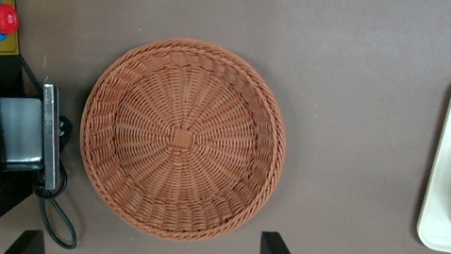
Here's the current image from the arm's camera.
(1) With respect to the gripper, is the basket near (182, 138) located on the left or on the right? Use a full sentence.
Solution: To bring the tool in line with the basket near (182, 138), nudge it right.
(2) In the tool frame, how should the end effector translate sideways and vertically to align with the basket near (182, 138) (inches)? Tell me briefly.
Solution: Go 0.6 in right and 1.7 in down.
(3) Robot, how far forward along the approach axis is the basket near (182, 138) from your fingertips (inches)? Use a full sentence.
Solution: In the pointing direction, the distance still to close between the jaws and the basket near (182, 138) is 15.2 in.
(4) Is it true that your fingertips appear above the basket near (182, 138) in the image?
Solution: No.
